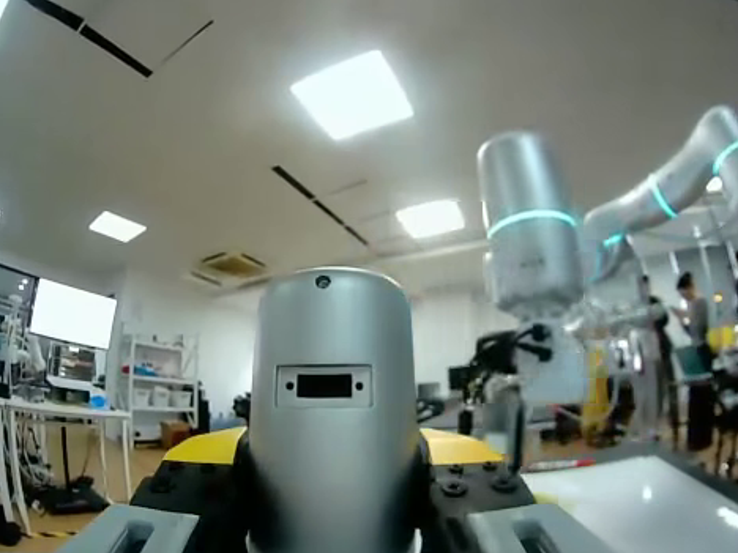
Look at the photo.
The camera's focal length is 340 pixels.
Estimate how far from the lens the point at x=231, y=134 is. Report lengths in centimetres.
Somewhere near 213 cm.

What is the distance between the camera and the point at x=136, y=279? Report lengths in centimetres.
407 cm from the camera.

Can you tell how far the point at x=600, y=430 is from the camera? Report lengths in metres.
It's 2.72 m away.

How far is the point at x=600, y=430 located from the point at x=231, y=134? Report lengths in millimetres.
It comes to 4486 mm.

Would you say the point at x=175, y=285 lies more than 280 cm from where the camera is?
yes

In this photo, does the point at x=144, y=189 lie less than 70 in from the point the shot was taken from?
no

